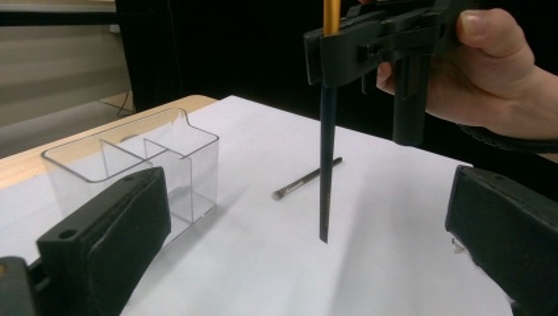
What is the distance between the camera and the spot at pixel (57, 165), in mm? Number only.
184

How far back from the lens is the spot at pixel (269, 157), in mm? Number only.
429

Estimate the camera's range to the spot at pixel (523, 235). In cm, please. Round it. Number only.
6

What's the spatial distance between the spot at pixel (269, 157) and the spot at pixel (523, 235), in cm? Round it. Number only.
37

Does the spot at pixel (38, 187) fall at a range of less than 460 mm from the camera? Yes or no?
yes

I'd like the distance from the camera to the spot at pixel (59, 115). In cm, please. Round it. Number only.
138

